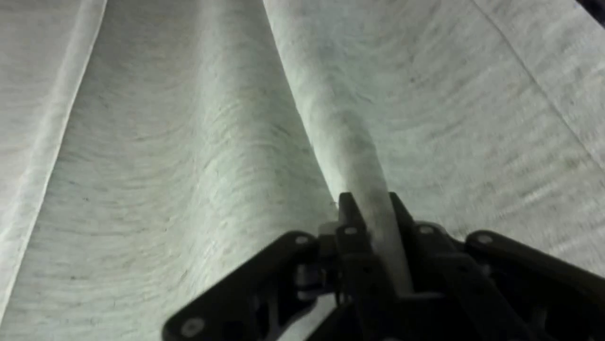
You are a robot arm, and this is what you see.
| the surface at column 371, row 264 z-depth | 100 mm. |
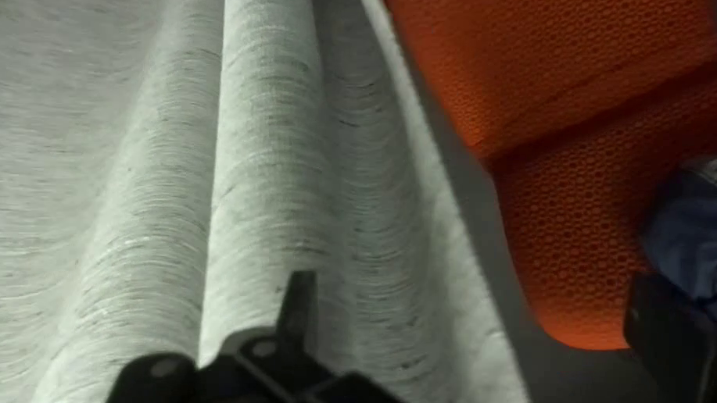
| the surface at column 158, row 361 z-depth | 107 mm. |
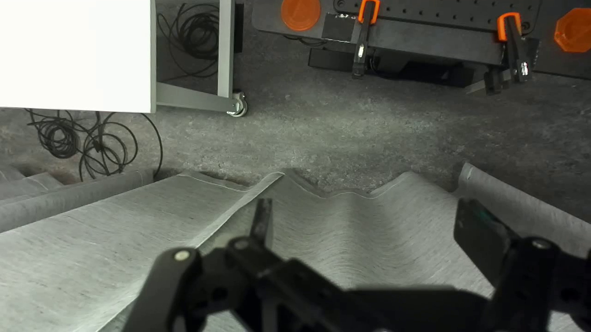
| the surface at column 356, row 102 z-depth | 1476 mm. |
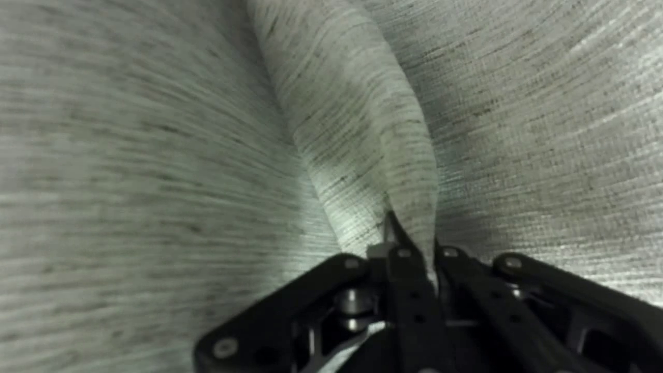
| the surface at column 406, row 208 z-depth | 144 mm. |
